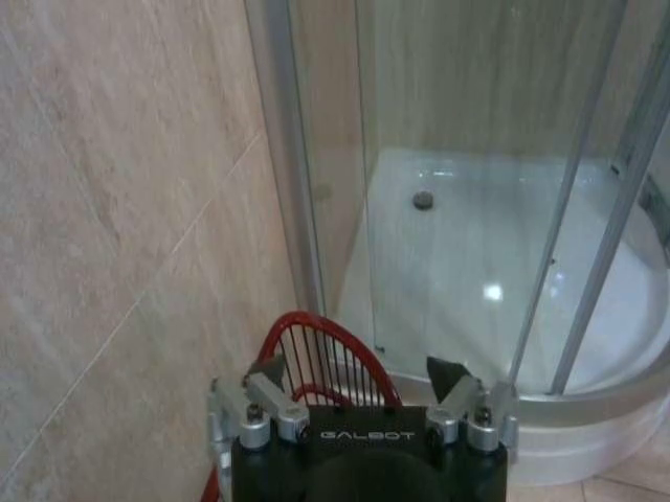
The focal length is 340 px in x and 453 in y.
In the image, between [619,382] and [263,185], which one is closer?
[263,185]

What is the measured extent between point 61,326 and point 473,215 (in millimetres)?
1071

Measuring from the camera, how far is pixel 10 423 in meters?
0.188

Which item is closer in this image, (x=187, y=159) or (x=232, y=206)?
(x=187, y=159)

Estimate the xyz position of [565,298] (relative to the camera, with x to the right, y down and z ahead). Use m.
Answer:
(0.347, 0.054, 0.520)

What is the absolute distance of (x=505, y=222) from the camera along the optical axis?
42.09 inches

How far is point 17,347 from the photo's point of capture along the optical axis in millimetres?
187

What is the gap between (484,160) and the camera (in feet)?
4.080

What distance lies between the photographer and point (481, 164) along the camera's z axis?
4.098 ft

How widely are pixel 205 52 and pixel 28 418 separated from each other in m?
0.248

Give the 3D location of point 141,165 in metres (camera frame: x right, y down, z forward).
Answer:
(-0.150, -0.049, 0.256)

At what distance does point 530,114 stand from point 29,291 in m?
1.301

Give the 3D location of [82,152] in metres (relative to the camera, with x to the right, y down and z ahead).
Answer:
(-0.162, -0.047, 0.213)

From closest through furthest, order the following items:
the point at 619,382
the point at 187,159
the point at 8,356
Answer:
the point at 8,356, the point at 187,159, the point at 619,382

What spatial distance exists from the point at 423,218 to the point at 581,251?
1.977 ft

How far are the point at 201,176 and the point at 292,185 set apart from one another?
16.9 cm

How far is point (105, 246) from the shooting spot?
232 millimetres

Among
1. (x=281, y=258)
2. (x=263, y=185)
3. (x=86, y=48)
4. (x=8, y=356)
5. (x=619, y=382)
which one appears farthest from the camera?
(x=619, y=382)

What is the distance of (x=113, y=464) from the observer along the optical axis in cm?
25.3

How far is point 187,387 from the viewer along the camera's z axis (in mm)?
326

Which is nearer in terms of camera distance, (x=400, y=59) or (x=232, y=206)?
(x=232, y=206)

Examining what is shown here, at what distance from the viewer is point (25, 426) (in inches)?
7.64

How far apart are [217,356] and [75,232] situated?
0.186 metres
